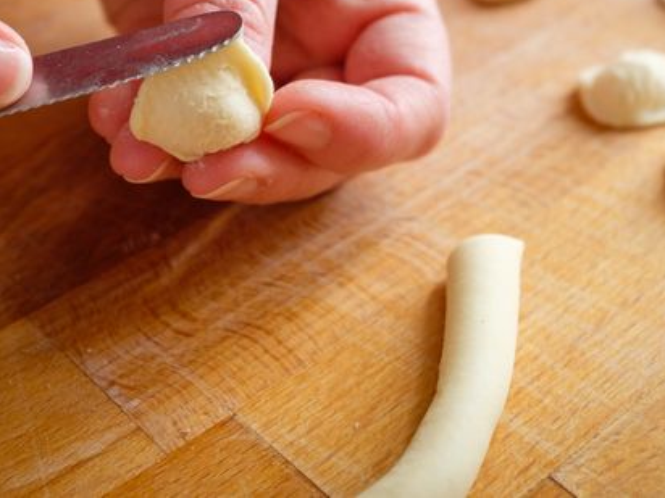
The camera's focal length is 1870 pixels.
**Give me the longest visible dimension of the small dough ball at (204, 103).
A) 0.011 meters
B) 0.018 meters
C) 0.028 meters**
C

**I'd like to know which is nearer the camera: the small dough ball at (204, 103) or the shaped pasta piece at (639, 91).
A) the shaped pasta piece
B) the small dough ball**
B

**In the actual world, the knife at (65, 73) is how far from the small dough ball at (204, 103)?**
0.028 meters

